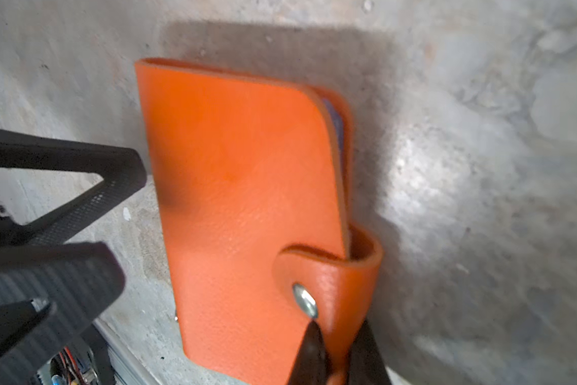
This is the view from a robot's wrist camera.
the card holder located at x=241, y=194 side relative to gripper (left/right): left
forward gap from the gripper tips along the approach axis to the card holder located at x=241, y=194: 0.014 metres
